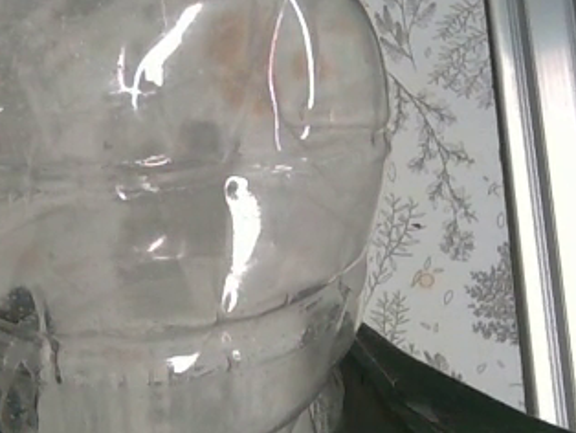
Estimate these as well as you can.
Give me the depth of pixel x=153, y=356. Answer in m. 0.089 meters
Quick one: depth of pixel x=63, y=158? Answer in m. 0.080 meters
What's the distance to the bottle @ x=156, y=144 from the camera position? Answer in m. 0.082 meters
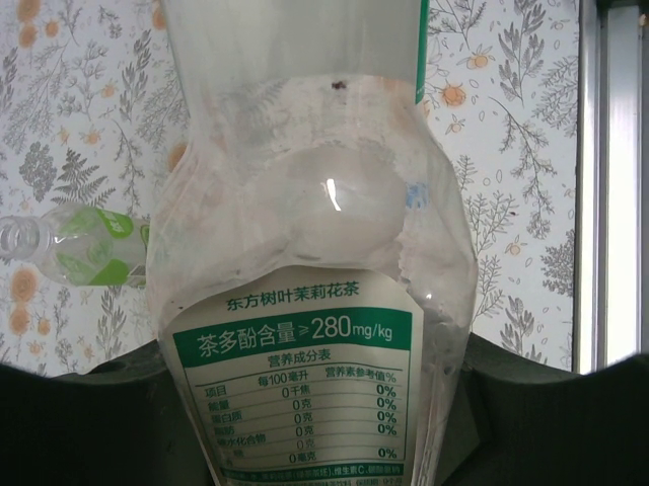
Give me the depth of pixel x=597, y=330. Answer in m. 0.309 meters
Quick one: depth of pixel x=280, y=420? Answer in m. 0.072 meters
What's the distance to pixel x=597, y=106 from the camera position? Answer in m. 0.325 meters
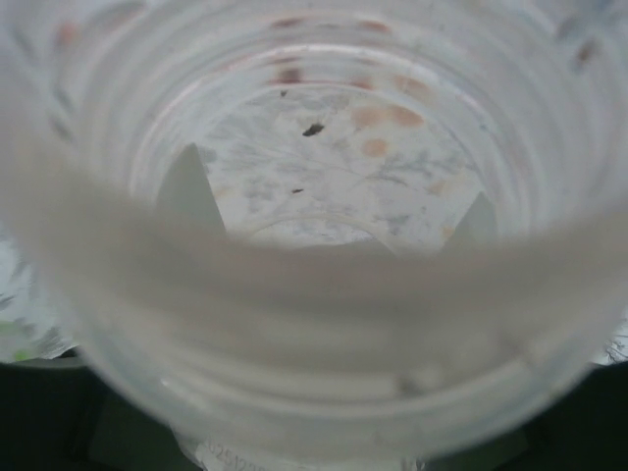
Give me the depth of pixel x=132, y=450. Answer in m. 0.055 meters
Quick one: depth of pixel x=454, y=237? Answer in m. 0.296 meters
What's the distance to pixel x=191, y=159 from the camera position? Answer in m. 0.357 meters
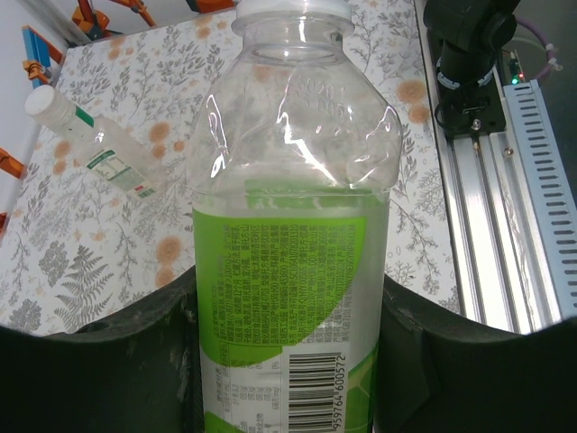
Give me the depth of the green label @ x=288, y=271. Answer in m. 0.079 meters
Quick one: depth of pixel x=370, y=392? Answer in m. 0.096 meters
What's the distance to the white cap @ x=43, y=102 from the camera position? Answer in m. 0.371 meters
